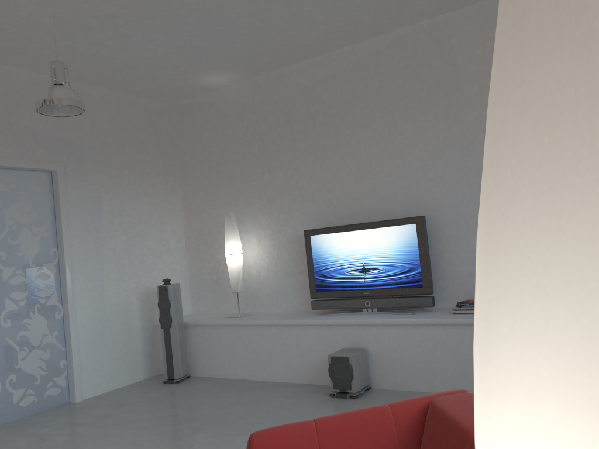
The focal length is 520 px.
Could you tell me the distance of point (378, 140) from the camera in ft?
17.9

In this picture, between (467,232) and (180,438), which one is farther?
(467,232)

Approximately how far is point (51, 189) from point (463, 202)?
4.29m

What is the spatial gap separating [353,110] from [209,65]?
5.51 ft

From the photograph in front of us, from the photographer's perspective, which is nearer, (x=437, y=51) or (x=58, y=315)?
(x=437, y=51)

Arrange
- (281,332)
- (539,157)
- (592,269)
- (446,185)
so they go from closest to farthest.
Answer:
(592,269)
(539,157)
(446,185)
(281,332)

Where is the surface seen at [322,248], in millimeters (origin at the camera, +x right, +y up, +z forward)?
(247, -254, 5555)

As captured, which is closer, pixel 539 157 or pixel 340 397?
pixel 539 157

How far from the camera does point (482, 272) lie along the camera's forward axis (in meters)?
0.36

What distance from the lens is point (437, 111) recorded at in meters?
5.10

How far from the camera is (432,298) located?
16.1ft

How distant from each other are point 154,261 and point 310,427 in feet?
16.1

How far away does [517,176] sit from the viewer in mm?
320

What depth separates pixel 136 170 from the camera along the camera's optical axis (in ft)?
21.2

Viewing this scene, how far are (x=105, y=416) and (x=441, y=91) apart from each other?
4456 millimetres

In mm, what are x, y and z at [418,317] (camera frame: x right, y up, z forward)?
(1069, -838, 4658)

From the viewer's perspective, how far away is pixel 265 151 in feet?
20.5

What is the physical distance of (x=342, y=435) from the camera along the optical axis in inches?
78.8

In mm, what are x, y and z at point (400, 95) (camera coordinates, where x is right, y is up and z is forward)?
(1037, 1323, 5299)

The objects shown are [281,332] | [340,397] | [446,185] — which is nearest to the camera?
[340,397]

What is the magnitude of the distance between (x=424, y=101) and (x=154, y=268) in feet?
12.5

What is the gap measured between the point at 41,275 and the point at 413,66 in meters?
4.37

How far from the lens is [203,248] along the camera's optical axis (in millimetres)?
6833
